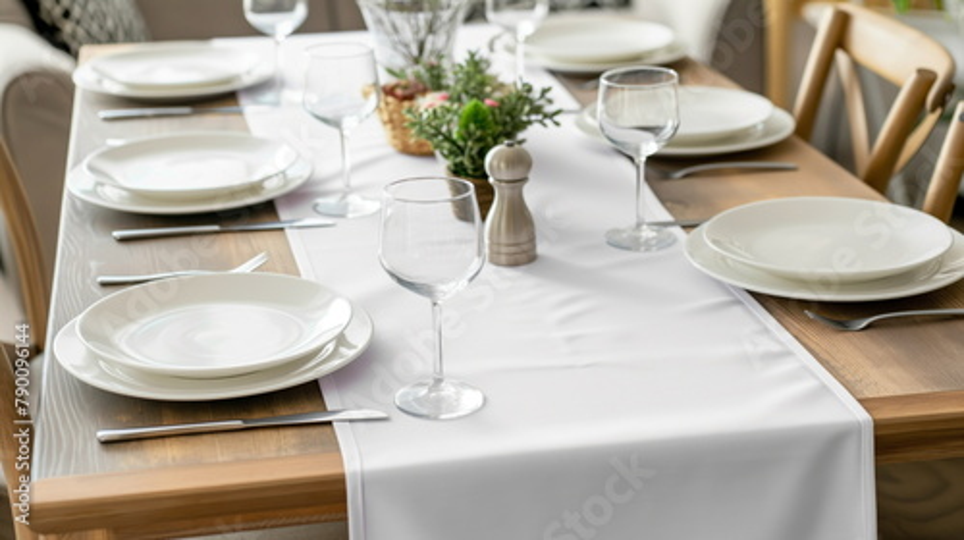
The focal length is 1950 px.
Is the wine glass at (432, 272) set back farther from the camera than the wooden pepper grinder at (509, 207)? no
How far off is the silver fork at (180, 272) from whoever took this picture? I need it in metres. 1.86 meters
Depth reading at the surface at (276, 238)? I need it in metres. 1.98 meters
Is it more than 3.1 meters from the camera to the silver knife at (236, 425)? no
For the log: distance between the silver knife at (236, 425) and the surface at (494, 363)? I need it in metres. 0.24 meters
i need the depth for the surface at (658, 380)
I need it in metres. 1.63 meters
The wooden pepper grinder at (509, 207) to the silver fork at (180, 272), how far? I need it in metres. 0.32 meters
